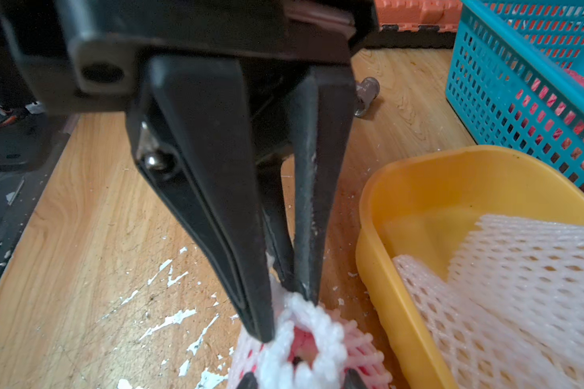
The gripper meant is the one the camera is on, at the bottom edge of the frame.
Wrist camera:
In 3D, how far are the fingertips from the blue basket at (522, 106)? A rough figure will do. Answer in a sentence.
The blue basket at (522, 106) sits 11 in from the gripper's fingertips.
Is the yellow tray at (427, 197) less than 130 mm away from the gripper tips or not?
no
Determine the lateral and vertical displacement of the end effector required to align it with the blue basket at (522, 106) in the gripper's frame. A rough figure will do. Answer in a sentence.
To center the blue basket at (522, 106) on the tool axis, the gripper moves 8 in to the right and 3 in up.
